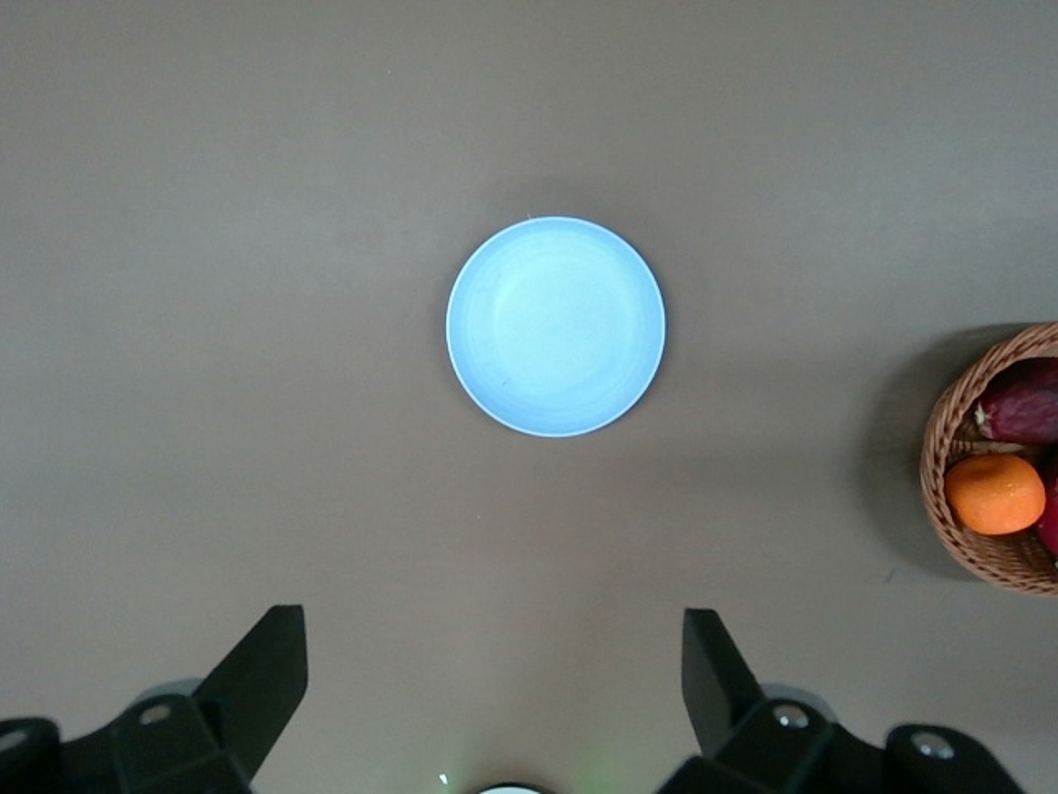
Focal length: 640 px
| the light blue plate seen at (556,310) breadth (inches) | 8 |
